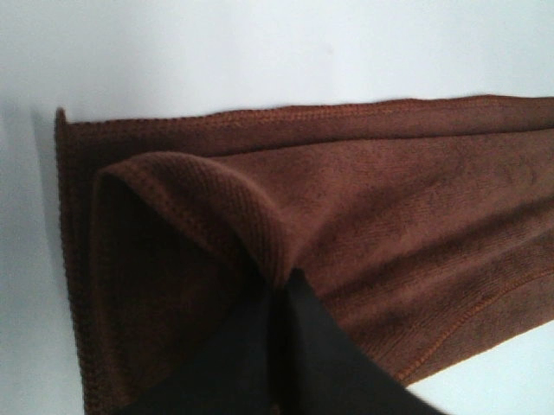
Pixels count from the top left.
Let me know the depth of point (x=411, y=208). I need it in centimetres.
19.1

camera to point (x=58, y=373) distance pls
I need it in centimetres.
12.9

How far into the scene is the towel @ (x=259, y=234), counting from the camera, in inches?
4.6

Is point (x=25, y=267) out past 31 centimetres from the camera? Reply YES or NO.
NO.

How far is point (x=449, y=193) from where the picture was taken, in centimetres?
20.4

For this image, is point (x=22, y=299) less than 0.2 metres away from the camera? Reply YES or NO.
YES.

